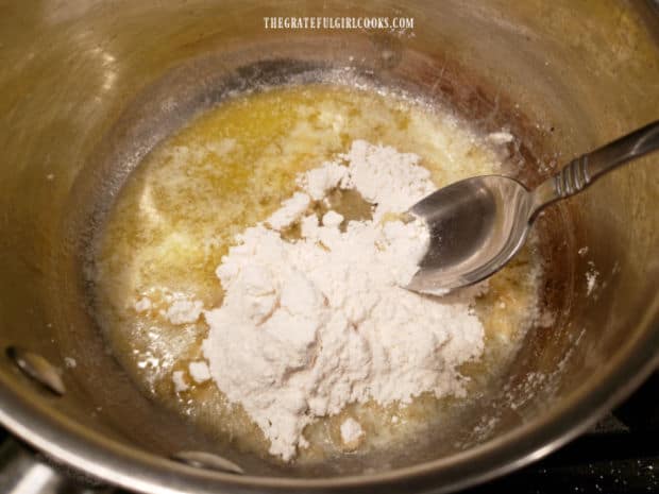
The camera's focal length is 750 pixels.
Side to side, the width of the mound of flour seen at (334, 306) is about 8.4 centimeters.
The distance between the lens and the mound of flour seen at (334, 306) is 23.4 centimeters.
